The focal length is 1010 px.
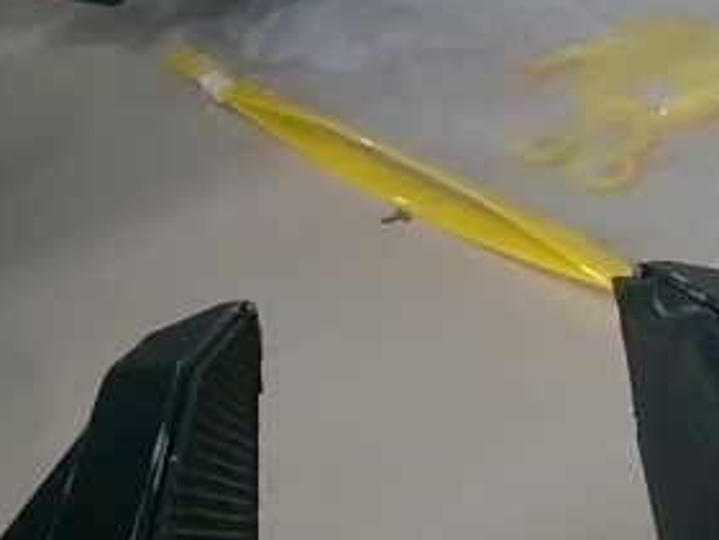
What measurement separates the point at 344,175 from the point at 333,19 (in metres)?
0.09

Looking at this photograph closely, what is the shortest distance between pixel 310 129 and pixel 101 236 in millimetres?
74

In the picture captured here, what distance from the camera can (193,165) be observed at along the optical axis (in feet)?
1.05

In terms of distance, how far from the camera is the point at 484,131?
0.991 ft

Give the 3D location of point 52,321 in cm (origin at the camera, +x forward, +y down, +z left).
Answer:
(28.0, 1.4, 8.5)

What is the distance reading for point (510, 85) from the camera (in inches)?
12.39

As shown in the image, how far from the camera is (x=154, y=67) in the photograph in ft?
1.22

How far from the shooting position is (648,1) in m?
0.33

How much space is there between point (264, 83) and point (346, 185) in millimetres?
69

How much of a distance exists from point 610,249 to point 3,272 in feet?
0.58

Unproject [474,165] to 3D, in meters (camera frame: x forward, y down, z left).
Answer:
(0.293, -0.031, -0.033)

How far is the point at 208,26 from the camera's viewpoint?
15.13 inches

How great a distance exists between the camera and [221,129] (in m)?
0.33

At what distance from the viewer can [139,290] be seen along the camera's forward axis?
283 millimetres

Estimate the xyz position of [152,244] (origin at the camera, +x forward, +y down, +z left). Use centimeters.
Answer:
(29.6, -0.8, 6.1)

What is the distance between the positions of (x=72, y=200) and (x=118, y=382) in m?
0.26

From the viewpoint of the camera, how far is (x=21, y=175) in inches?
13.26

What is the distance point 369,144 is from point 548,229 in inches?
2.87
